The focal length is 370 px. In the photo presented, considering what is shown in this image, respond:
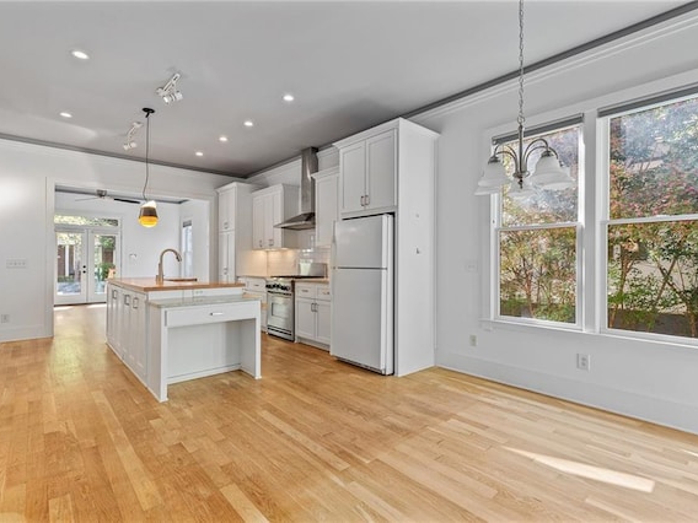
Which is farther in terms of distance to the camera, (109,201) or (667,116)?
(109,201)

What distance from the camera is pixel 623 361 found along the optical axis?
284cm

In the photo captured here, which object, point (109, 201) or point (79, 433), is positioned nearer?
point (79, 433)

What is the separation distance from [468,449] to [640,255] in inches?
78.6

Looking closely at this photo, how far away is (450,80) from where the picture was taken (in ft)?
11.7

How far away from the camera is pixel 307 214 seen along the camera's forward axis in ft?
18.4

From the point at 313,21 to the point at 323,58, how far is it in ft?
1.62

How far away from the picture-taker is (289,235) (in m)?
6.26

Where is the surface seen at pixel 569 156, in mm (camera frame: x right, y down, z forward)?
(1902, -906, 3209)

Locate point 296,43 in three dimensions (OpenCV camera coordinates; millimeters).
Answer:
(-418, -1744, 2982)

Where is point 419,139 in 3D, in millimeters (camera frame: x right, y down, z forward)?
(747, -1292, 3939)

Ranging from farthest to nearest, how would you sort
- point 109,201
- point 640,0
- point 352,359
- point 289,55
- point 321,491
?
point 109,201, point 352,359, point 289,55, point 640,0, point 321,491

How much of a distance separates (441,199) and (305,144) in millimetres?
2497

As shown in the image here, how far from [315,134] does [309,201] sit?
3.39 ft

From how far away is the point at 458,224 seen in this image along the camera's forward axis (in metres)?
3.91

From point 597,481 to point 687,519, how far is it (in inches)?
14.2

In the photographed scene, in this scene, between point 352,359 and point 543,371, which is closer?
point 543,371

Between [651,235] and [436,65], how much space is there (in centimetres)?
221

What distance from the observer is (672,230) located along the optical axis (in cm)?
270

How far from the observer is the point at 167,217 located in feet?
35.8

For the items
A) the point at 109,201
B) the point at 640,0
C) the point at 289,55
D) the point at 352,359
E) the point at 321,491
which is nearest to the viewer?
the point at 321,491

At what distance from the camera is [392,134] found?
12.4ft

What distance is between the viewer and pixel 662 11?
257 centimetres
